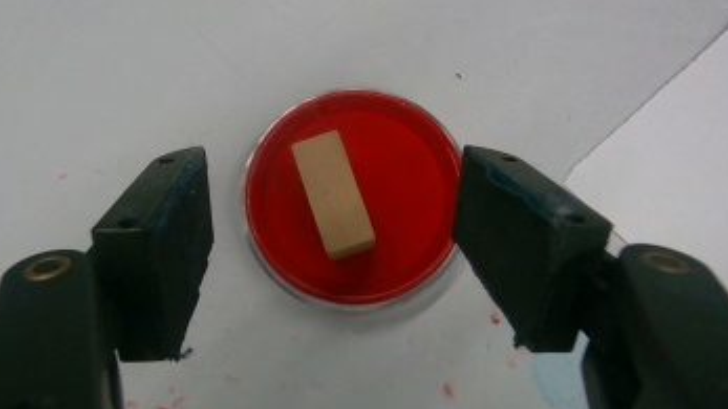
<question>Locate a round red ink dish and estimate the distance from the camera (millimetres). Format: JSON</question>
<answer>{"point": [401, 168], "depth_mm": 158}</answer>
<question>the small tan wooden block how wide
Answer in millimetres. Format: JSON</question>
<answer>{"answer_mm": 15}</answer>
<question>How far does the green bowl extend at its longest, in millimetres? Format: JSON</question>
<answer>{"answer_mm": null}</answer>
